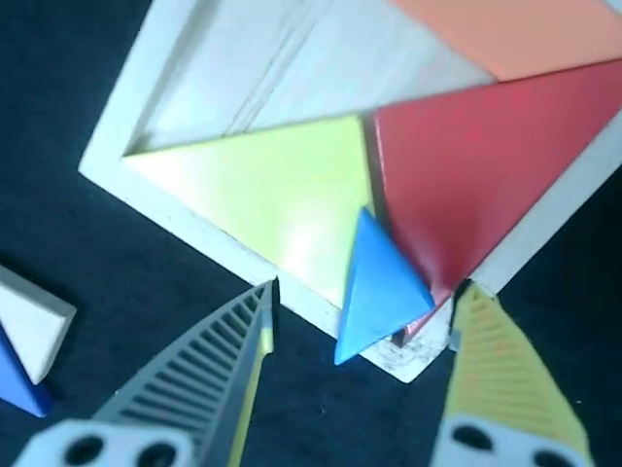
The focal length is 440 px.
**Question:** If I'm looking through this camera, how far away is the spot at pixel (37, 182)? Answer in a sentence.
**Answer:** That's 14.5 cm.

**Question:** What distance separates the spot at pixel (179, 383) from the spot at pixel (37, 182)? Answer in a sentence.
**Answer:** It's about 9.7 cm.

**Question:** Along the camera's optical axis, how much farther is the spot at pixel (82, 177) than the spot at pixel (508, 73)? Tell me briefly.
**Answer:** 3.0 cm more distance.

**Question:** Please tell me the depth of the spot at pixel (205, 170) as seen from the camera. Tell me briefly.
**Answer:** Close to 12.8 cm.

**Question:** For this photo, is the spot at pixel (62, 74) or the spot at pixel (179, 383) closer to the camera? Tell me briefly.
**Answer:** Closer: the spot at pixel (179, 383)

